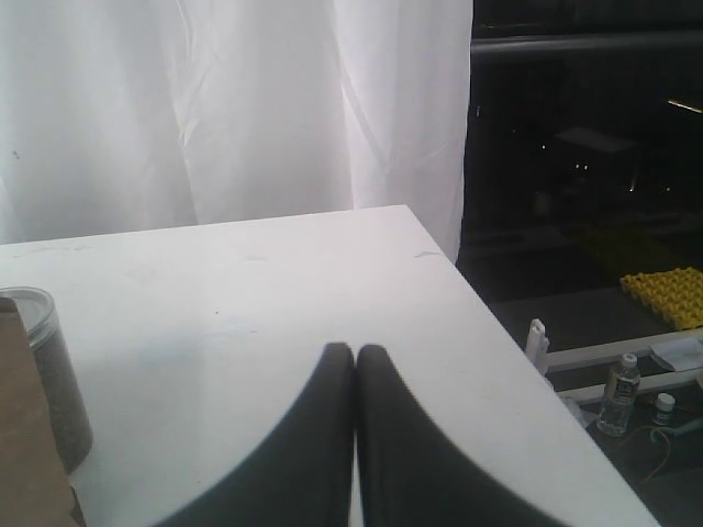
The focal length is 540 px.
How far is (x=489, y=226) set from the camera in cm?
198.5

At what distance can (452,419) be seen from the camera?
0.42m

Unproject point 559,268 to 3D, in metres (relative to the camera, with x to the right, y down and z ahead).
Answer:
(0.850, 0.112, 2.209)

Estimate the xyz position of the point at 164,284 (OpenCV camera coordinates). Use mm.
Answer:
(-212, 50, 618)

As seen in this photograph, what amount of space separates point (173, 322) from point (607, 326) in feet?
5.66

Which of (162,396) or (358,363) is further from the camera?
(162,396)

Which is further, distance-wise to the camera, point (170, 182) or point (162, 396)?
point (170, 182)

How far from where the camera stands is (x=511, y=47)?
4.759 ft

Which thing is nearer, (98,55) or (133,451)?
(133,451)

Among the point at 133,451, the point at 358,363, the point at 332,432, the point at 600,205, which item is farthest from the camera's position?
the point at 600,205

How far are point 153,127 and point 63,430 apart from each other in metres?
0.51

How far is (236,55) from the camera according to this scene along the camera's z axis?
2.499 feet

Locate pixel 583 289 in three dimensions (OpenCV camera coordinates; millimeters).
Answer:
(904, 188, 2109)

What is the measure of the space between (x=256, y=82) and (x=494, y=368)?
52.4 cm

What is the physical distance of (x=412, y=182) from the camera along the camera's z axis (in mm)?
914

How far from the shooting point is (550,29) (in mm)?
1467

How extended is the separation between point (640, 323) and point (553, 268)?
40.3 centimetres

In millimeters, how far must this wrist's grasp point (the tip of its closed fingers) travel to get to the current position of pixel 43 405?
221

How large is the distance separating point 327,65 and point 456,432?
0.57 m

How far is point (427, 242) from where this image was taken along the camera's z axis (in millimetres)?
703

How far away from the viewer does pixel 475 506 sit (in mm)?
63

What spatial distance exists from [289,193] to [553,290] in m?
1.52

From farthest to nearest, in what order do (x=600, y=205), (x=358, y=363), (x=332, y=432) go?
1. (x=600, y=205)
2. (x=358, y=363)
3. (x=332, y=432)

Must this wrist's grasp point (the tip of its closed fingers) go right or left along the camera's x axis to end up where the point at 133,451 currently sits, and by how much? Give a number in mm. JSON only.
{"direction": "left", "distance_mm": 159}

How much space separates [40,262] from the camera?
0.67 meters

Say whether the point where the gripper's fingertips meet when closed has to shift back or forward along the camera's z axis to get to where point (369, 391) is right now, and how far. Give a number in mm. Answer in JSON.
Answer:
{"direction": "back", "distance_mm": 26}

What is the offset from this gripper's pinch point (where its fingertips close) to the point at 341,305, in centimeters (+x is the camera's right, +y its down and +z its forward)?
(-0.9, 3.7, 45.2)
